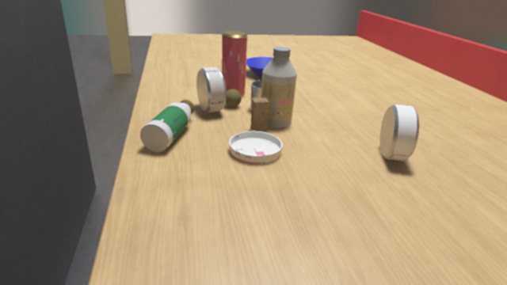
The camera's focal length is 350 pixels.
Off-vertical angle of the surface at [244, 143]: 89°
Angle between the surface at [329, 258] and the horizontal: 0°
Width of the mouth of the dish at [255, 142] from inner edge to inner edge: 8 cm
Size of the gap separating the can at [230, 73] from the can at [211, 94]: 4 cm
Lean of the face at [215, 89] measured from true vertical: 21°
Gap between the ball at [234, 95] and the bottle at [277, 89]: 6 cm
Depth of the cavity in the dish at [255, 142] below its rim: 1 cm
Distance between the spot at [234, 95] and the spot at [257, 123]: 12 cm
